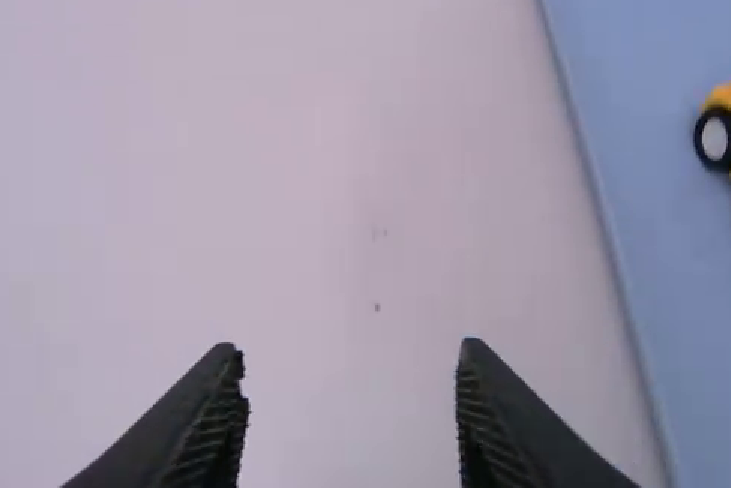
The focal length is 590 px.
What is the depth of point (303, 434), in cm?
20.8
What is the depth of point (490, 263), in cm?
24.2
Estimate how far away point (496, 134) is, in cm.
27.8
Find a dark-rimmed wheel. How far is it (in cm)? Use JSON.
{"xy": [716, 128], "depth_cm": 25.5}
